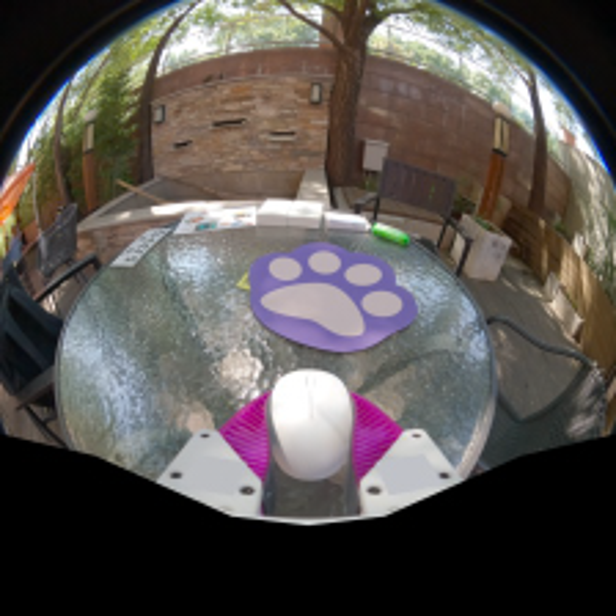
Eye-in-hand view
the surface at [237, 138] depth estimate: 245.9cm
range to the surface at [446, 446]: 18.9cm
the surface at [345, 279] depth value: 39.4cm
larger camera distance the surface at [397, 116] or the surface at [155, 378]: the surface at [397, 116]
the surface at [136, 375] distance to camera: 22.7cm
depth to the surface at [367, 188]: 299.5cm
